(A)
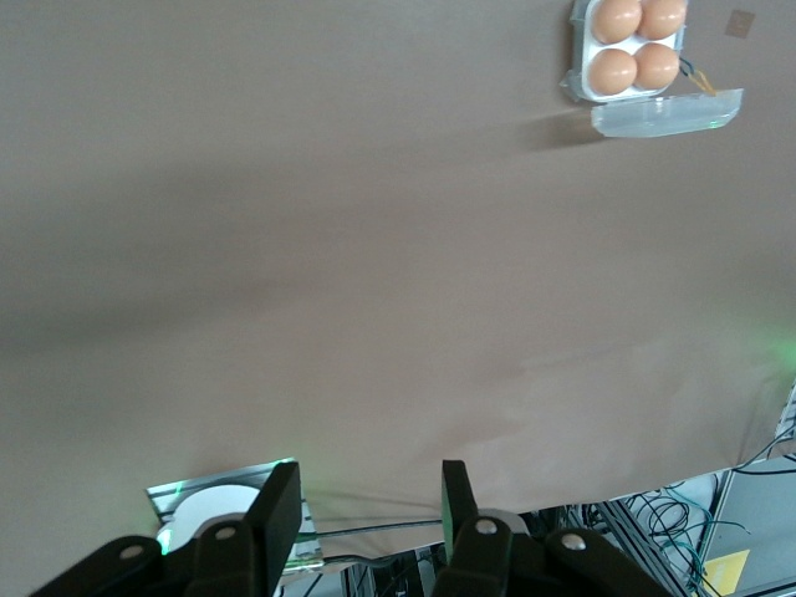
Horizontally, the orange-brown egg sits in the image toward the right.
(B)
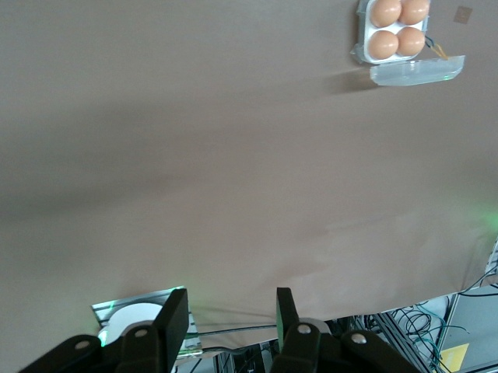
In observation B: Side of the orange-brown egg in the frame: right.
